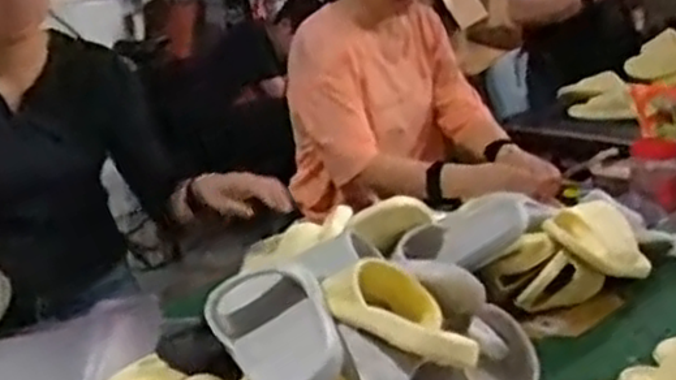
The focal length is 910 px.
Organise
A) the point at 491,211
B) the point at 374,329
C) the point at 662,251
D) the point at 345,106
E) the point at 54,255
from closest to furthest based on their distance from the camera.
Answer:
the point at 374,329
the point at 491,211
the point at 662,251
the point at 54,255
the point at 345,106

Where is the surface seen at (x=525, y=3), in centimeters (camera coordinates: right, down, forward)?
(55.2, -54.6, 265.7)

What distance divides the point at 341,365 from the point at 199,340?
20.0 cm

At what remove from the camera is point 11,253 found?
1590 mm

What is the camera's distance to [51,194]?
5.329 feet

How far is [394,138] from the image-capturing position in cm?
190.2

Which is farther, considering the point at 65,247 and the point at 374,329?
the point at 65,247

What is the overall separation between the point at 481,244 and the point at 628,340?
0.239 m

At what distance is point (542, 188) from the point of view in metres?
1.757

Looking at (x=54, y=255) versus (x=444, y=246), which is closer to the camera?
(x=444, y=246)

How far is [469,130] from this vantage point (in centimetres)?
202.4

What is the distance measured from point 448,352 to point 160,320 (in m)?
0.603

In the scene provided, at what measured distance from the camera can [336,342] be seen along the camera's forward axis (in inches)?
33.07

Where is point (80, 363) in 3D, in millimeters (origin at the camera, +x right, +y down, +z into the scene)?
(-318, 217, 1158)

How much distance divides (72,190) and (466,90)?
0.860 meters

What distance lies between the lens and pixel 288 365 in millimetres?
839

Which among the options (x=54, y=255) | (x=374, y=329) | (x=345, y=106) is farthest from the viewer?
(x=345, y=106)

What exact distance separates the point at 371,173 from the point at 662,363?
860 millimetres

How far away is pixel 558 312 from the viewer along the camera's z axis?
126.1cm

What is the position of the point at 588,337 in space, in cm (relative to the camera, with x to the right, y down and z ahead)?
(31.7, 18.7, 112.2)

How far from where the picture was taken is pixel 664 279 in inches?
53.10

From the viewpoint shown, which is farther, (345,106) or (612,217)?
(345,106)

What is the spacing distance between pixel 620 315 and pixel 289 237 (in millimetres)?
499
